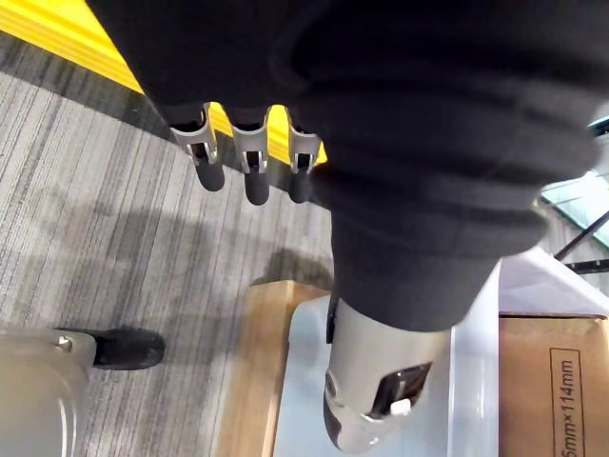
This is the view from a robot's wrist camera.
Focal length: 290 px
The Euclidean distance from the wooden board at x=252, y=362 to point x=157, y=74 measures 63 cm.
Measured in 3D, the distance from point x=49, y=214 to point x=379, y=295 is 62 cm.
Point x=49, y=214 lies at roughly 48 cm from the camera.
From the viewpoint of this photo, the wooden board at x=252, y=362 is 61 cm away.
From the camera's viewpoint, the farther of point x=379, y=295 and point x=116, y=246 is point x=116, y=246.
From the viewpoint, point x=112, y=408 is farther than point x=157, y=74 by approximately 41 cm.
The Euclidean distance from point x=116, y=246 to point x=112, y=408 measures 27 cm.
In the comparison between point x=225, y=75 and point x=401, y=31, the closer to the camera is point x=401, y=31.
